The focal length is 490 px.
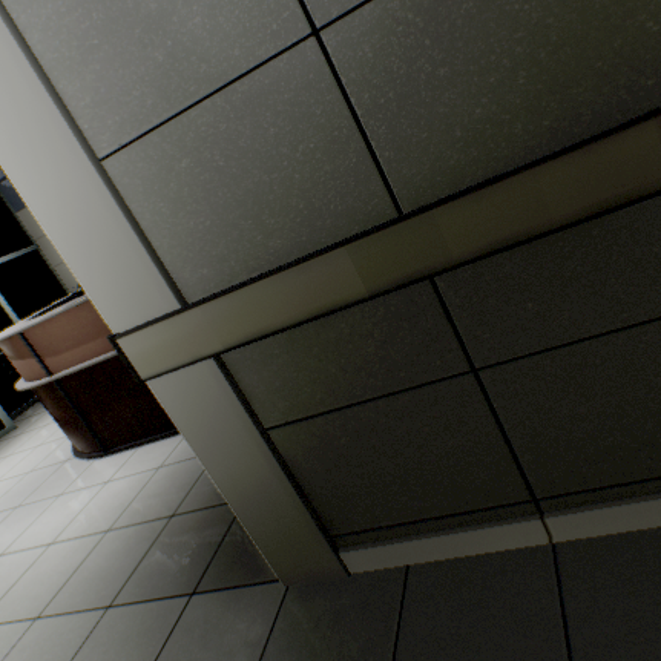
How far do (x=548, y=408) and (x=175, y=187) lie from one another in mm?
1222

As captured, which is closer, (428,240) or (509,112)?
(509,112)

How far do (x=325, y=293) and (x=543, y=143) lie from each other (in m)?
0.67

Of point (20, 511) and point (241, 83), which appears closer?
point (241, 83)

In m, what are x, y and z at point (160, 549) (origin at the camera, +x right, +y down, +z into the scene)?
(-0.83, 1.06, 2.68)

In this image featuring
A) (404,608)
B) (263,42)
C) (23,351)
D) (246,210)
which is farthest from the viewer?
(23,351)

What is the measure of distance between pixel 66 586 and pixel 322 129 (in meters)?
2.77

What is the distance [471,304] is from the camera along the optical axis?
1.29 meters

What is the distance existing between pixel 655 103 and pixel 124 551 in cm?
305

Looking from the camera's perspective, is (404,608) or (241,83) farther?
(404,608)

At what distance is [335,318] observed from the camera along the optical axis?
4.71 feet

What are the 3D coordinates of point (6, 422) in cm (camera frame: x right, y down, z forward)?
(-397, 107, 663)

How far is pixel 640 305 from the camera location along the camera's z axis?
1.17 metres

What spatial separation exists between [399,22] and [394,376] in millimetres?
944

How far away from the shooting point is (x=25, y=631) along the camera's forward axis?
268 centimetres

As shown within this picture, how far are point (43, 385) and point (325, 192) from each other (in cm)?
368

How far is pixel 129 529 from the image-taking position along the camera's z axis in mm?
3017

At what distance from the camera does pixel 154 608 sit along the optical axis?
2.32 metres

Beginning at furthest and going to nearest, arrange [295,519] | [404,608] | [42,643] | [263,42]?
[42,643] → [295,519] → [404,608] → [263,42]

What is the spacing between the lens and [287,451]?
1.74 m

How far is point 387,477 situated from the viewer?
1.67 m

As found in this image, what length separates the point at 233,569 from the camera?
2.26 meters

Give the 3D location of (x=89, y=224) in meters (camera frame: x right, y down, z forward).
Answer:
(-0.70, -0.32, 1.48)
